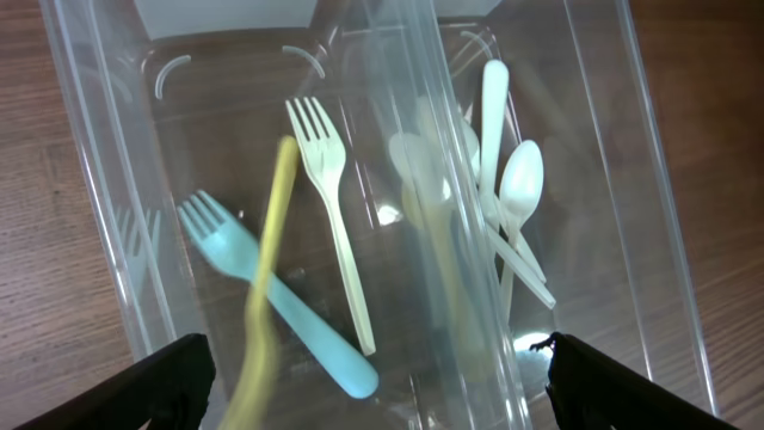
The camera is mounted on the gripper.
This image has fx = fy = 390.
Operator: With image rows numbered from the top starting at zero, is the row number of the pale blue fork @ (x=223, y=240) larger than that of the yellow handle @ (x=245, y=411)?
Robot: no
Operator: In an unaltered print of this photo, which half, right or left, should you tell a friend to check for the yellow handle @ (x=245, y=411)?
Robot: left
